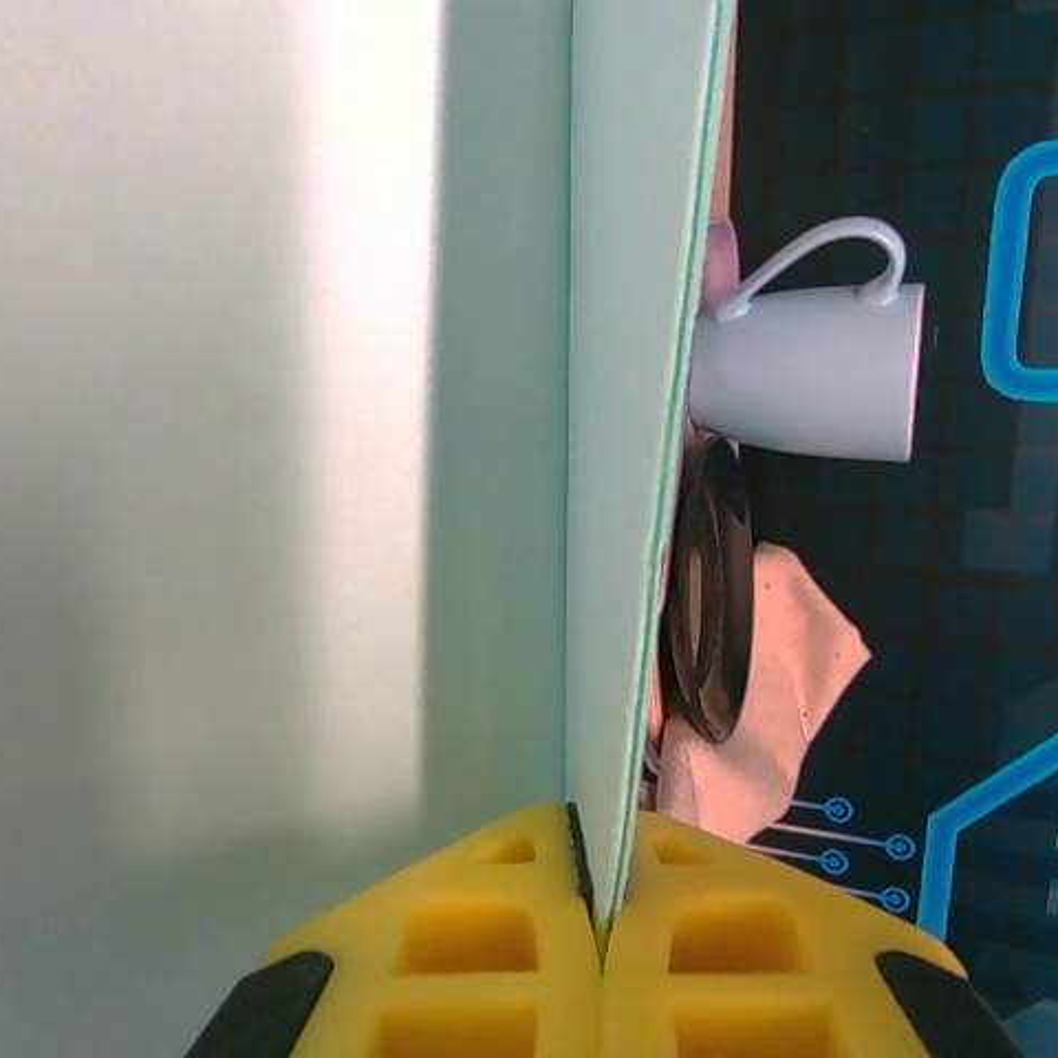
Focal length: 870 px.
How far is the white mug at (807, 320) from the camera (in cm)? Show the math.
Real span: about 10.2 cm
Edges: (797, 452), (815, 228)
Apparent span = sqrt((815 - 797)^2 + (452 - 228)^2) = 225 px
Depth = focal length * real span / apparent span = 870 * 10.2 / 225 = 39.4 cm
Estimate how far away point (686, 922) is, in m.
0.069
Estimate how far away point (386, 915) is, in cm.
6.8
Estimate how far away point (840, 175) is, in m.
0.475
